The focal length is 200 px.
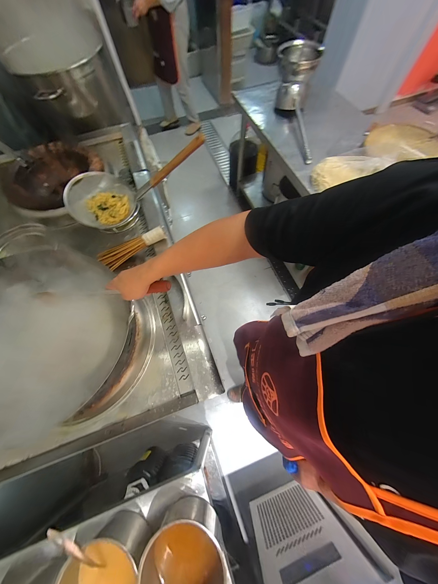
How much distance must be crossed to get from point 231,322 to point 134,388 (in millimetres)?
944

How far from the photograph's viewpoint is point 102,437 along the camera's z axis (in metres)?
0.575

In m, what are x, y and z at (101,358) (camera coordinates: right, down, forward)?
(-0.289, 0.163, 0.484)

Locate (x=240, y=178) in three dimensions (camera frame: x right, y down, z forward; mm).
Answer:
(191, -1030, 1780)

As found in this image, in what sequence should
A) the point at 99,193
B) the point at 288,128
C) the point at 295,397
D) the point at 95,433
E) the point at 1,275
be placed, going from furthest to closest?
the point at 288,128 > the point at 99,193 > the point at 95,433 > the point at 1,275 > the point at 295,397

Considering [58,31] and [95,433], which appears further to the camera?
[58,31]

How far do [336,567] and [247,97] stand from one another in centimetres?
209.7

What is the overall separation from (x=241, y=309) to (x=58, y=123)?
1.712m

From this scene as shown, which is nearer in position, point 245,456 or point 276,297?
point 245,456

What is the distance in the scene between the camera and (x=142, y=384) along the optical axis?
2.099 feet

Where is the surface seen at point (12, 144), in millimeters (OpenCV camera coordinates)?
(-1837, -1314, 1750)

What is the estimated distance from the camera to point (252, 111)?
3.924ft

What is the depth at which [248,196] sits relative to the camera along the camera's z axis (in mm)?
1732

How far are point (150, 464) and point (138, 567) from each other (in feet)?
1.741

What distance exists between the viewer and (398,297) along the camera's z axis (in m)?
0.159

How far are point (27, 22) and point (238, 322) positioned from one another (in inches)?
73.84

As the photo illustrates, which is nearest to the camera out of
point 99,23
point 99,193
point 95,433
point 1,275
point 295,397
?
point 295,397

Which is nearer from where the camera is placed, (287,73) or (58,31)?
(58,31)

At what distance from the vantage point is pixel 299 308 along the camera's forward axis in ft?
0.796

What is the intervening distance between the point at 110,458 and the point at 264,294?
1.465 metres

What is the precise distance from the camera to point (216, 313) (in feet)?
4.961

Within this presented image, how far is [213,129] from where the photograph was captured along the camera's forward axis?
91.07 inches

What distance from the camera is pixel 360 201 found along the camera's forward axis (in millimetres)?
209
